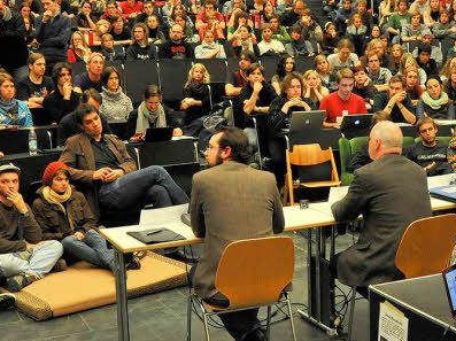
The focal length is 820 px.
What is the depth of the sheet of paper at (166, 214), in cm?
499.6
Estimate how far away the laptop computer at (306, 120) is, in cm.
793.8
